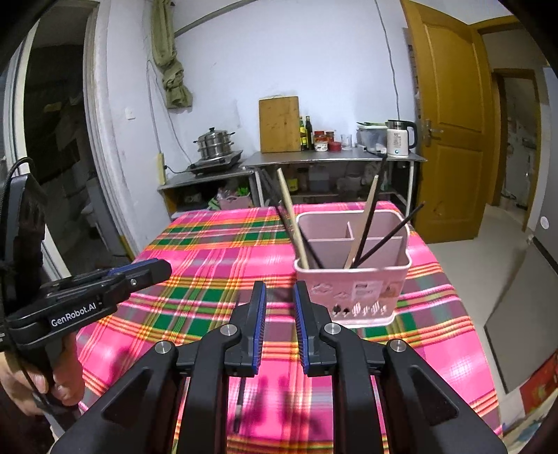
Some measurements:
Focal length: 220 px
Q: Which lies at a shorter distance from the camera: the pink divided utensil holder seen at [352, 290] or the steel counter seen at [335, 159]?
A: the pink divided utensil holder
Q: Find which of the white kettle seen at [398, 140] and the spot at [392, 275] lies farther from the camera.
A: the white kettle seen at [398, 140]
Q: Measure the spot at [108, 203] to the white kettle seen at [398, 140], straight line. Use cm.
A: 190.6cm
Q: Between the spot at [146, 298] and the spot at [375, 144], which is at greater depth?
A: the spot at [375, 144]
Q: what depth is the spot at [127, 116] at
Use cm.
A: 97.8cm
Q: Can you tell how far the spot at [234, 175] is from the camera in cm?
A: 126.5cm
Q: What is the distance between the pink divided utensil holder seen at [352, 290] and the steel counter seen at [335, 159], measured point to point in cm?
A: 108.5cm
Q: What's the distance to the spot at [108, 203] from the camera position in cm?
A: 112.3cm
